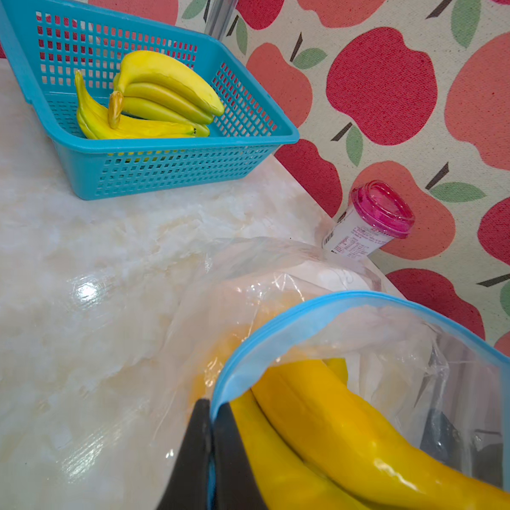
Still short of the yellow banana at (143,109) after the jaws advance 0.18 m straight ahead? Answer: Yes
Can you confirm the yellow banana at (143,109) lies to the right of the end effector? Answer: No
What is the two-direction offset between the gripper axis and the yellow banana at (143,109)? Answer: Left by 0.104 m, up by 0.071 m
